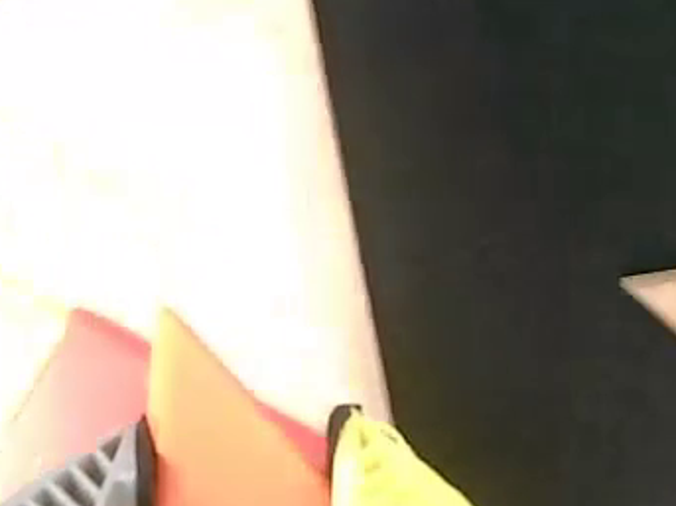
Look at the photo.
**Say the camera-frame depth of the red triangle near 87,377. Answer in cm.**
17.7 cm

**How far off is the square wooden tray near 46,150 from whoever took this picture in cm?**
17.1 cm

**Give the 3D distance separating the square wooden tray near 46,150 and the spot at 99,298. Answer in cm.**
3.2 cm

